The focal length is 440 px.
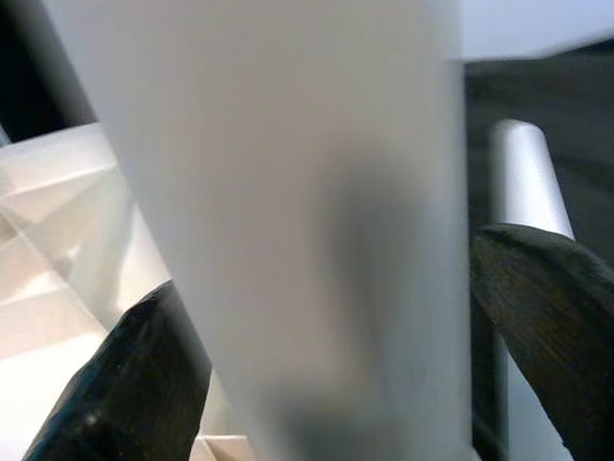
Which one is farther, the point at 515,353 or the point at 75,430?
the point at 515,353

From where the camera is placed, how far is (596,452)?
6.5cm

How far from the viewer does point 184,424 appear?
79mm

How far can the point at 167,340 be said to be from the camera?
0.075 meters

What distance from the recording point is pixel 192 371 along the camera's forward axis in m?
0.082

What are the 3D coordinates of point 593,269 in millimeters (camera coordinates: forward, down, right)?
(68, 6, 45)

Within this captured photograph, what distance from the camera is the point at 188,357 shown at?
0.264 ft

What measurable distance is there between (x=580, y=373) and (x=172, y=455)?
0.066m

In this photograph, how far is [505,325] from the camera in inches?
3.41

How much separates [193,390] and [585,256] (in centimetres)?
7.2

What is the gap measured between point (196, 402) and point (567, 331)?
0.065 metres

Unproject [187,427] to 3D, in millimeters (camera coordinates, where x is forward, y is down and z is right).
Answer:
(80, 36, -22)

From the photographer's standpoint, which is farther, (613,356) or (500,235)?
(500,235)

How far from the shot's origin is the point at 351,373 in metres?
0.074

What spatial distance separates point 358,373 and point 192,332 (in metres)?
0.031

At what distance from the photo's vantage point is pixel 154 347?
0.071 metres

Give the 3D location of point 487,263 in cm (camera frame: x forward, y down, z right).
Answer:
(8.9, 0.7, 3.7)

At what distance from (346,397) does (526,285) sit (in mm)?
37

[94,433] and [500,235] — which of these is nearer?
[94,433]

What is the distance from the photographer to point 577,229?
202mm

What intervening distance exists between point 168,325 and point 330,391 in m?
0.030
